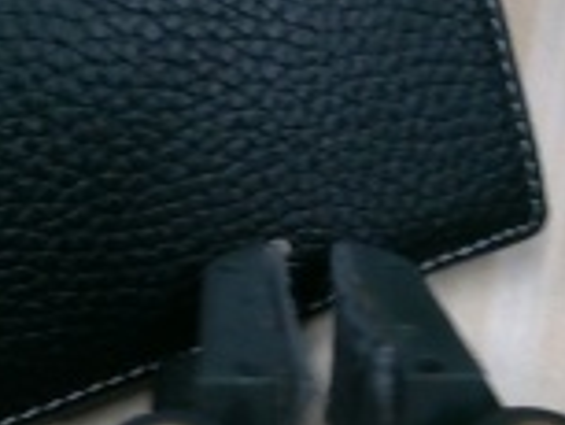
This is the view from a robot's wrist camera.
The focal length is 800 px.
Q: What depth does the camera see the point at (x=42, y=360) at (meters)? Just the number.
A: 0.103
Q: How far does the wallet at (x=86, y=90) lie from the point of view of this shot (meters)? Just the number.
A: 0.105
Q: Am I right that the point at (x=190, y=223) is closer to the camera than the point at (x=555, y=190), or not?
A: yep
